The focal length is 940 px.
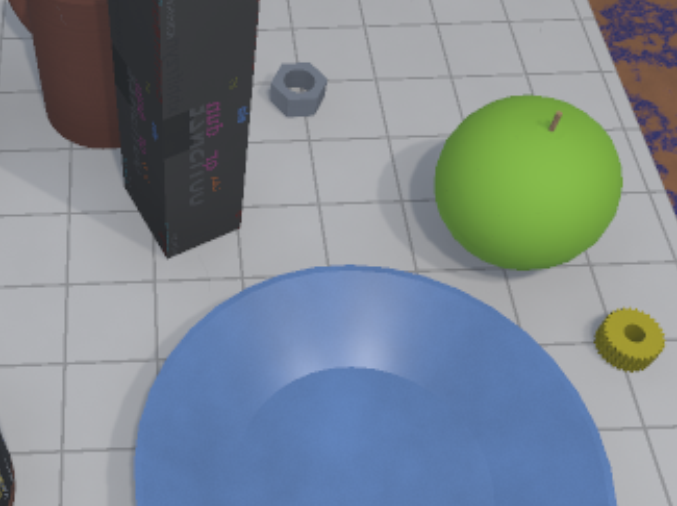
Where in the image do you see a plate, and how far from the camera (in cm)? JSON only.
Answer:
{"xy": [375, 496], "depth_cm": 38.5}

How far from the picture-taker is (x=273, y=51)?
521 mm

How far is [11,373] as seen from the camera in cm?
39.4

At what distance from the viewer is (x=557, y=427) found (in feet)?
1.304

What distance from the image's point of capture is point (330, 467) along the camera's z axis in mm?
389

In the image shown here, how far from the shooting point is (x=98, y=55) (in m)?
0.414

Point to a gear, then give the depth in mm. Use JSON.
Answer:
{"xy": [630, 340], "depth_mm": 433}

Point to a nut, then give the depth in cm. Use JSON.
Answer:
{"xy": [303, 80], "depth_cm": 50.3}

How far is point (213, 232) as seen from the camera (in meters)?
0.441
